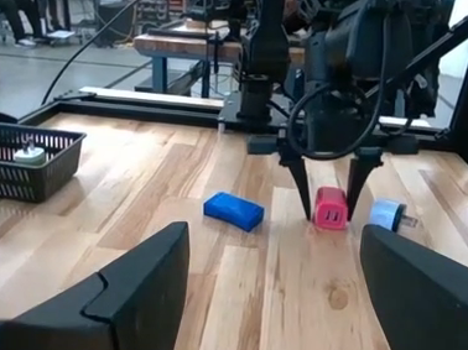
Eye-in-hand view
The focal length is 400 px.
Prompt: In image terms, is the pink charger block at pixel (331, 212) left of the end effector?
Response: No.

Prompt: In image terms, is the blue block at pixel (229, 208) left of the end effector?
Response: Yes.

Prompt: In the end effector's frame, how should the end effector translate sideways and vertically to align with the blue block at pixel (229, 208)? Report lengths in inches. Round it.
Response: Left: 1 inch and down: 5 inches.

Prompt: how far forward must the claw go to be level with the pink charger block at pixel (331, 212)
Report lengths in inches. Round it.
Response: Approx. 12 inches.

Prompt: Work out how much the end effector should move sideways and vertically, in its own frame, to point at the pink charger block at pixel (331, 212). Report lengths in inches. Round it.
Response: Right: 4 inches and down: 5 inches.

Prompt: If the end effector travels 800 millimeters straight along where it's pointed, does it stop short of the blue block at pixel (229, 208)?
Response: No.

